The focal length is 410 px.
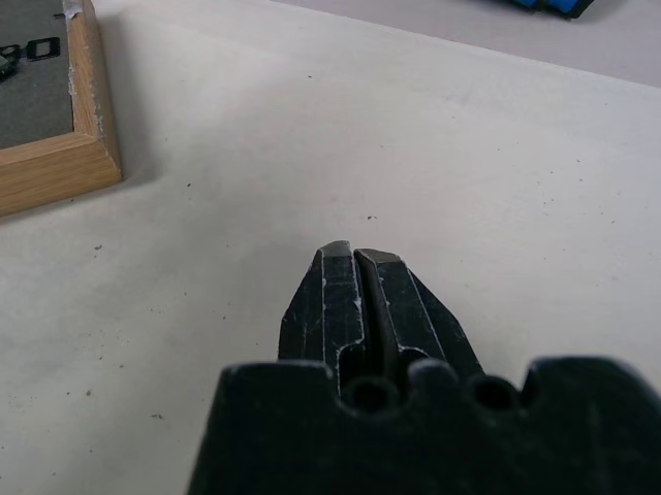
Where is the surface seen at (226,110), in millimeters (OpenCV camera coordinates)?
(-44, -61, 182)

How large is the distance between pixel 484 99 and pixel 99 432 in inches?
7.30

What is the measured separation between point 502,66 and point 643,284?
0.379 ft

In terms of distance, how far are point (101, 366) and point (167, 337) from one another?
0.020 metres

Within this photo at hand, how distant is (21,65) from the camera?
0.180 metres

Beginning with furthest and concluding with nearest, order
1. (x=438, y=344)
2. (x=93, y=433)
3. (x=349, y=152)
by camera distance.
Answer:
(x=349, y=152), (x=93, y=433), (x=438, y=344)

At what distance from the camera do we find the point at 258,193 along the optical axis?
0.153m

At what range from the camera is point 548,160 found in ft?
0.508

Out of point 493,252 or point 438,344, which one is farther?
point 493,252

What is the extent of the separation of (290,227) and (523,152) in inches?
3.75

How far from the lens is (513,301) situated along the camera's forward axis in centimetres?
12.2

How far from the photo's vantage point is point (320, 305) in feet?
0.239

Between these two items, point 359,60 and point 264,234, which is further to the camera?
point 359,60

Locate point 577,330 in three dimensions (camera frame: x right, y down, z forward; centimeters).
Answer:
(7.3, 2.4, 11.6)

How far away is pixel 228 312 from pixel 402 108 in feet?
0.368

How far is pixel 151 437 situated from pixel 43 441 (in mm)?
30

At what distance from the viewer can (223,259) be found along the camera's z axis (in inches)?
5.44

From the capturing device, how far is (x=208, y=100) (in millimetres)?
186

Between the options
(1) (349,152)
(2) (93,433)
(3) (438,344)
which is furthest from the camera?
(1) (349,152)

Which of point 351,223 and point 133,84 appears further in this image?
point 133,84

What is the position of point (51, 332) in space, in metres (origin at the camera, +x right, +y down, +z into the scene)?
(-0.085, 0.027, 0.125)

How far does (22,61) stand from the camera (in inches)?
7.12

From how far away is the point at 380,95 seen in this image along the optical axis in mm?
180
